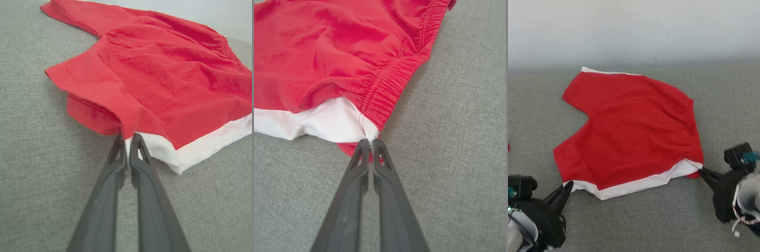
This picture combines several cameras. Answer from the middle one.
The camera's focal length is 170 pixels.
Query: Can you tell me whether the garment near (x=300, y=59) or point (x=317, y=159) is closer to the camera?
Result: point (x=317, y=159)
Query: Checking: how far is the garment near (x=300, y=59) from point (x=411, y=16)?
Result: 11.6 cm
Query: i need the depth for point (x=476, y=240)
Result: 10.4 cm
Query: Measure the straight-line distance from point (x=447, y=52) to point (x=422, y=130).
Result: 8.9 cm
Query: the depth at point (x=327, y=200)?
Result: 12.0 cm
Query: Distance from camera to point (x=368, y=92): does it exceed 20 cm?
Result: no
